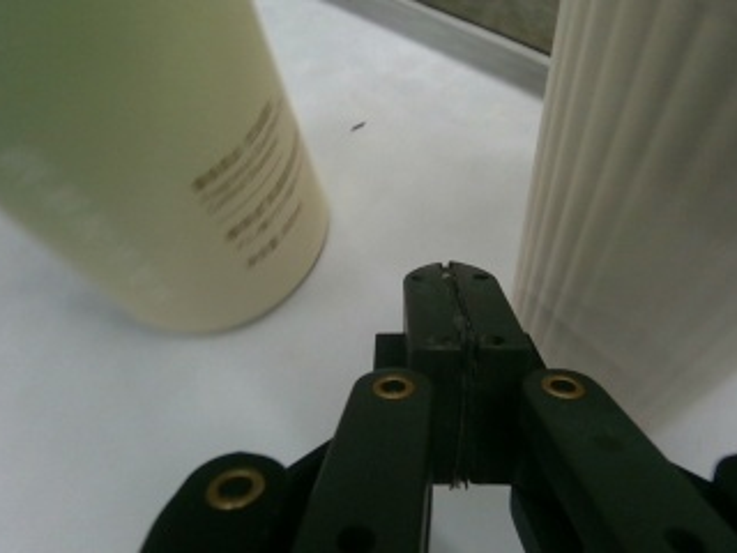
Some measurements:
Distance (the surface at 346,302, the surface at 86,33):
0.099 m.
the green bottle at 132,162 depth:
0.101 m.
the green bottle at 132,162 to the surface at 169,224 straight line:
0.019 m.
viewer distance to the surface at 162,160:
0.104 m.
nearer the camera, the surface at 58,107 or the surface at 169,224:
The surface at 58,107.
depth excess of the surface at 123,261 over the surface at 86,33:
0.042 m.
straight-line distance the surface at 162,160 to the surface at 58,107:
0.020 m.
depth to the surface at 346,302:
0.161 m.
